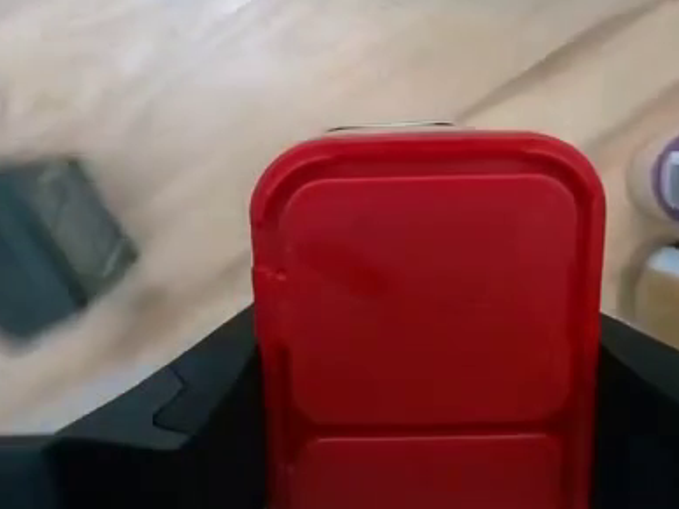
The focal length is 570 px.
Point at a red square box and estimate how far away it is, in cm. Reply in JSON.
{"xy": [428, 339], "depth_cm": 7.7}
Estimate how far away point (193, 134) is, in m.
0.258
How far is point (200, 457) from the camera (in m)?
0.061
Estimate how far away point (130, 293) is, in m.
0.265
